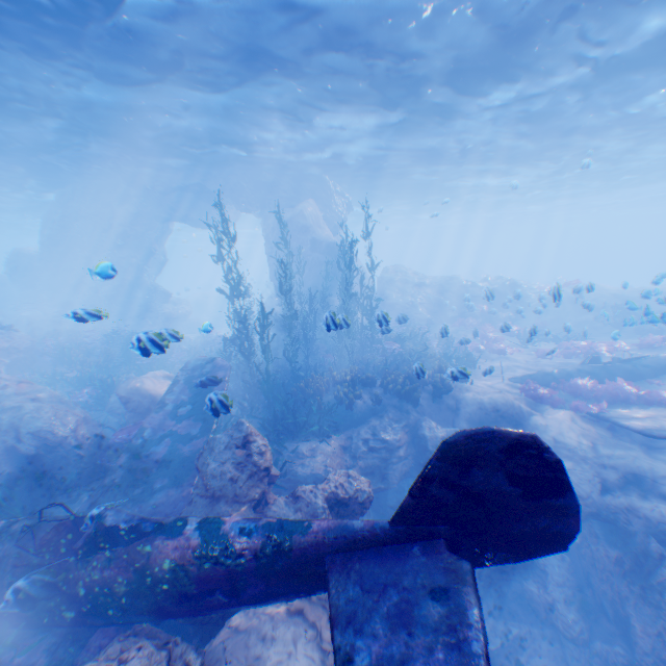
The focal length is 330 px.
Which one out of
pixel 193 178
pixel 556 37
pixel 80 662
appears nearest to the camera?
pixel 80 662

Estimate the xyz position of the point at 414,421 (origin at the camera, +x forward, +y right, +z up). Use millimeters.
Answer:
(11922, 2925, -3185)

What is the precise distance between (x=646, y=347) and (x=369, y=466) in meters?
16.2

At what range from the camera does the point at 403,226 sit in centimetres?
6262

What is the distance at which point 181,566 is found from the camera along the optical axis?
171 inches

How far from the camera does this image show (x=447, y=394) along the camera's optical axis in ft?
42.2

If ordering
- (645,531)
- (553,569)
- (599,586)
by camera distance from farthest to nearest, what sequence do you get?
1. (553,569)
2. (599,586)
3. (645,531)

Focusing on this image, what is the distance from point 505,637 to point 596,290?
2383 centimetres

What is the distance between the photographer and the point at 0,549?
5.13 m

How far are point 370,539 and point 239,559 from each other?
1694 mm

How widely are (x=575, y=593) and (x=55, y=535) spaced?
520 inches

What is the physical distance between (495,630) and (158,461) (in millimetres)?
11144

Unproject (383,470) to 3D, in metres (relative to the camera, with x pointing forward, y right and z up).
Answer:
(10.35, 1.57, -4.29)

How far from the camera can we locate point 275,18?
9.88 meters

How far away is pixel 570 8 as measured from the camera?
10078 mm

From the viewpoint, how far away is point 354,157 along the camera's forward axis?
74.2 feet

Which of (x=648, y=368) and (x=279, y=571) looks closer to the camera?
(x=279, y=571)

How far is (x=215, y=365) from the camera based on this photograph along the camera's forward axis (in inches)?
428

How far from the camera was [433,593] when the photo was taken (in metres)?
3.31

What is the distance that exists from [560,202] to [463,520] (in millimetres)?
53682

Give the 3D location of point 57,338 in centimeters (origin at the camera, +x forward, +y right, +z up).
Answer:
(1797, -1485, -31)

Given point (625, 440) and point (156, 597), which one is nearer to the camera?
point (156, 597)
